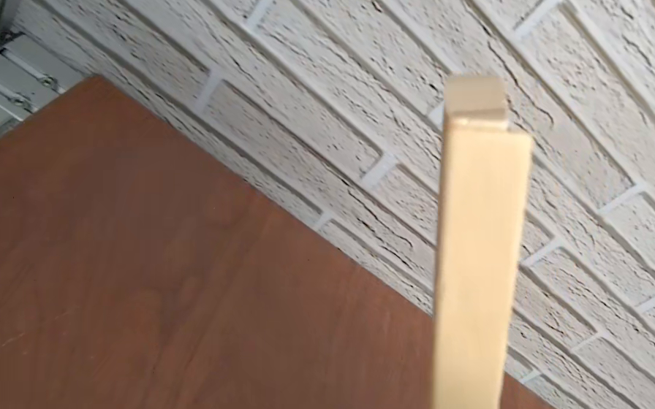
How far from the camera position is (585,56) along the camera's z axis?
33.5 centimetres

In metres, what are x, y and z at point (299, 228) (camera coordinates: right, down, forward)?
(-0.021, 0.022, 0.485)

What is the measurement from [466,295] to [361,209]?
1.337 feet

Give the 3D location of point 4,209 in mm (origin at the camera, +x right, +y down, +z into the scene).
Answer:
(-188, 4, 364)

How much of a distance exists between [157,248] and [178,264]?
1.7 centimetres

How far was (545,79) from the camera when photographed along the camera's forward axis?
354 millimetres

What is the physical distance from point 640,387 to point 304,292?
0.423 m

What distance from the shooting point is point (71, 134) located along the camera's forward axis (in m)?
0.416

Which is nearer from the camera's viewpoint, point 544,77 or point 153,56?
point 544,77

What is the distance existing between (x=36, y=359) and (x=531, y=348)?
0.447 metres

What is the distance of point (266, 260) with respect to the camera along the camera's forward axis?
1.460 ft

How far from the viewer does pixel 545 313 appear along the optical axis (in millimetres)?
494

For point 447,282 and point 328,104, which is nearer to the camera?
point 447,282

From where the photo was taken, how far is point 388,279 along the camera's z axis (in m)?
0.515

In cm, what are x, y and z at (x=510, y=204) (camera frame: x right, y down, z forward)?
(2.4, 0.0, 6.0)

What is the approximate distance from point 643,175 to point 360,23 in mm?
264

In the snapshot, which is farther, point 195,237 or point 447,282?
point 195,237

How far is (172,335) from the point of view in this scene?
37.1 centimetres

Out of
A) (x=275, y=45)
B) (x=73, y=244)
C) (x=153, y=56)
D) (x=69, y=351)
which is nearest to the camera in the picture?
(x=69, y=351)

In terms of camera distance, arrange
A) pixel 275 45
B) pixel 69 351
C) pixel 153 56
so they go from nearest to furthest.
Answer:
pixel 69 351, pixel 275 45, pixel 153 56

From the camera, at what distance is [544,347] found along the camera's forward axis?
0.523m

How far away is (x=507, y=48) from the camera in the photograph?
35.1 cm

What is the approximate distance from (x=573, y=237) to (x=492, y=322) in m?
0.418
